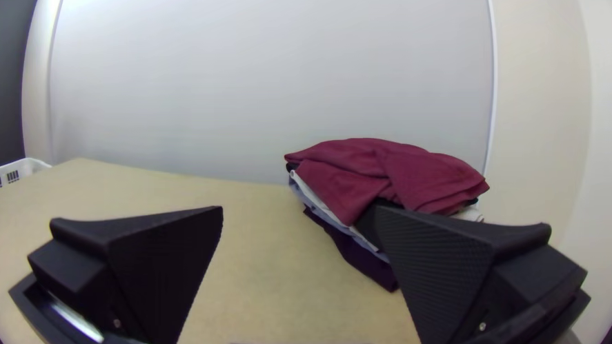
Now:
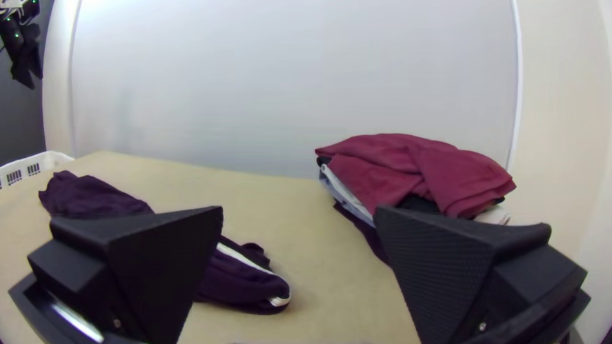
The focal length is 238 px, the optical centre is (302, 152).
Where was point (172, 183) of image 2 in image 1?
[145, 190]
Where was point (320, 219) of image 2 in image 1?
[289, 225]
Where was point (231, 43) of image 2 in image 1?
[203, 49]
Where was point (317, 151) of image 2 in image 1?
[286, 157]
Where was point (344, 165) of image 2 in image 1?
[312, 170]
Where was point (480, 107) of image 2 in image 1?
[453, 110]
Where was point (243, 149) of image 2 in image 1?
[215, 156]
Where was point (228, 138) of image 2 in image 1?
[200, 145]
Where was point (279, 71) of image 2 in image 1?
[250, 77]
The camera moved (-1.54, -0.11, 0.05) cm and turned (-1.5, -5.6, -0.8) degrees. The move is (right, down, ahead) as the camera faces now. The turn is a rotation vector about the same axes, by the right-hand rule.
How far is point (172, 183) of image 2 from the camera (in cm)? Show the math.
In image 1: (145, 190)
Lens distortion: too large to triangulate
Depth: about 49.5 cm
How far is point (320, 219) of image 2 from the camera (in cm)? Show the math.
In image 1: (289, 225)
Lens distortion: small
Corrected for the turn = (289, 225) rotated by (1.5, 5.6, 0.8) degrees = (311, 218)
Shift in x = 311 - 320 = -9 px, too small to triangulate
Depth: about 39.2 cm
